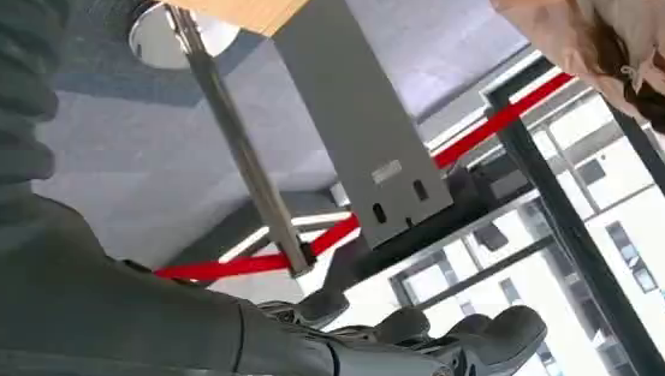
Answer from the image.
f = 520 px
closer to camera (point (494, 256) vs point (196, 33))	Point (196, 33)
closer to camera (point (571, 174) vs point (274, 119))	Point (274, 119)
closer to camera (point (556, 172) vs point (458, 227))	Point (458, 227)
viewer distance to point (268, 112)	2.45 metres
